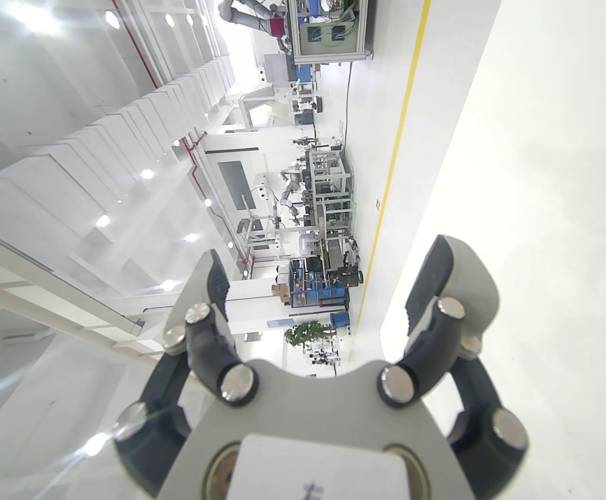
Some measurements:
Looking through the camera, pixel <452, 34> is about 125 centimeters away.
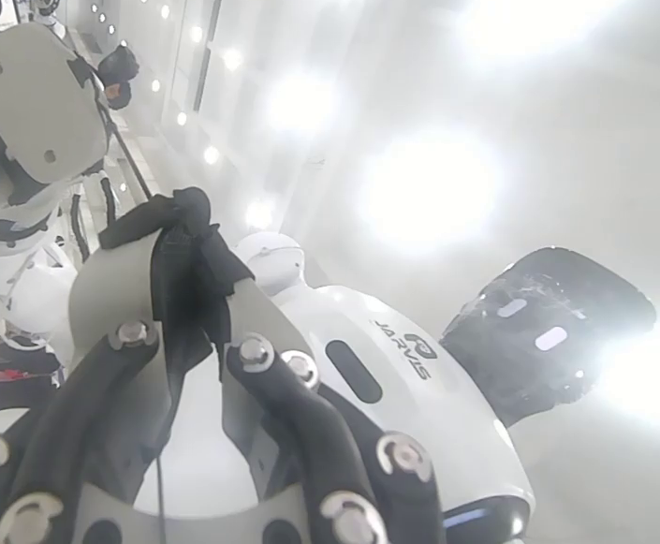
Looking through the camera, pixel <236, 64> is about 534 centimeters away.
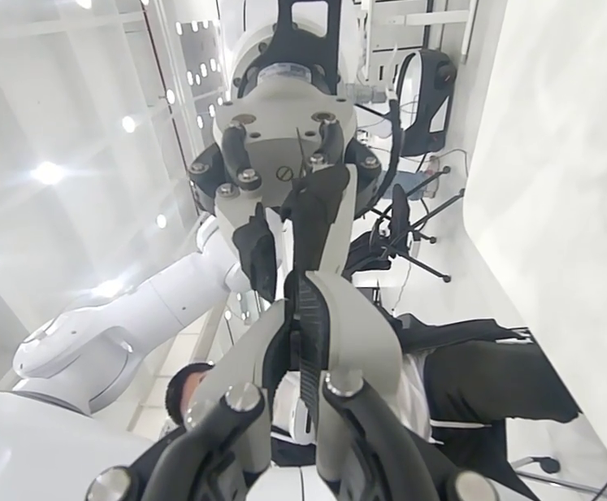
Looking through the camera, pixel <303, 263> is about 14 centimeters away.
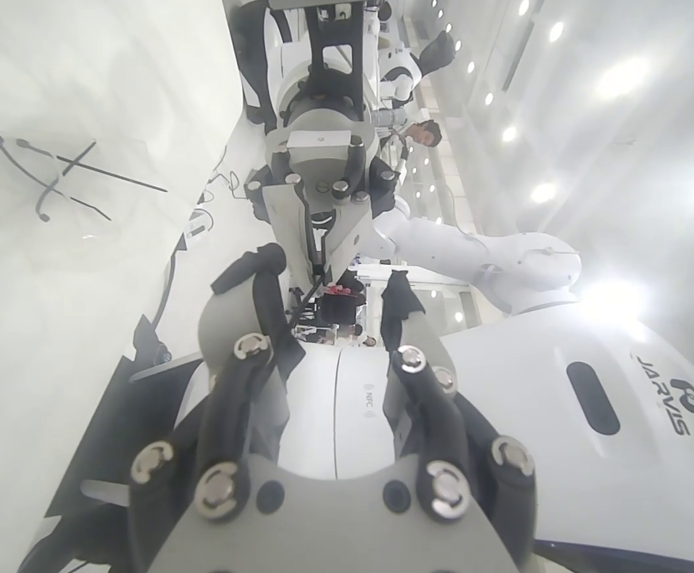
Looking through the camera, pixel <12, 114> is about 19 centimeters away.
